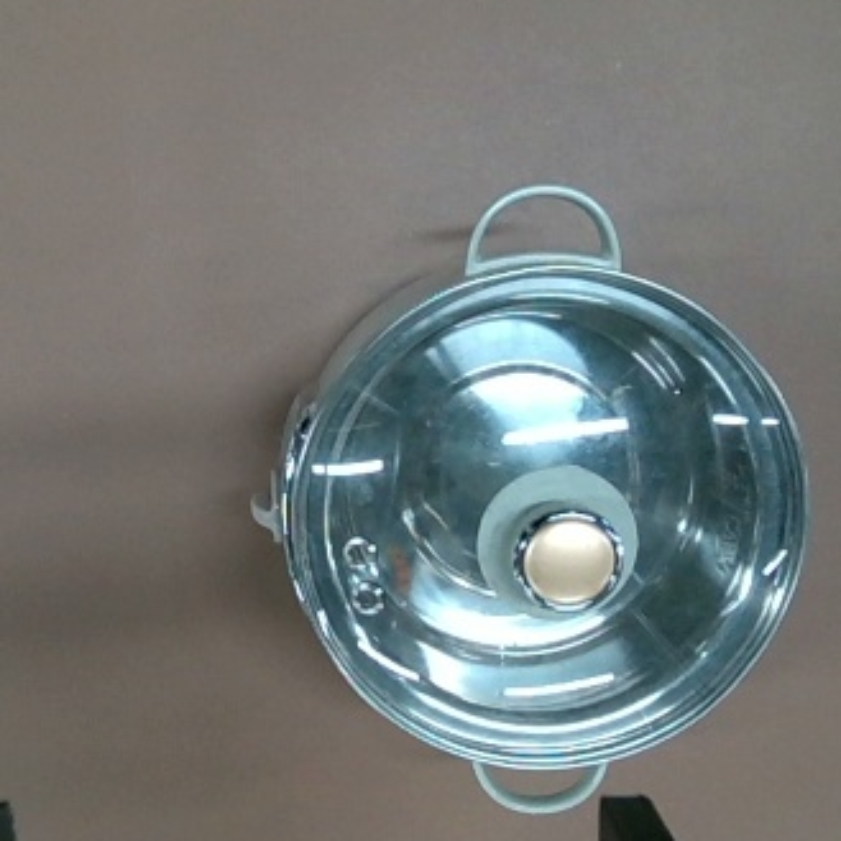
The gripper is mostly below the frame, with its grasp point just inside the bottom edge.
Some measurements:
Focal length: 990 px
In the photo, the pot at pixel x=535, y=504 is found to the right of the gripper.
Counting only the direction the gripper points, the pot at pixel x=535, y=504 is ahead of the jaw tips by 0.261 meters.
